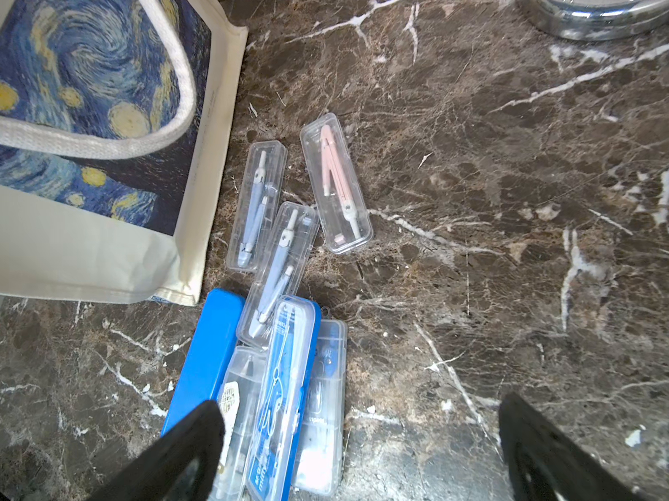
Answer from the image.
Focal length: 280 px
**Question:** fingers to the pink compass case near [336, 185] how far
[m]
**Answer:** 0.215 m away.

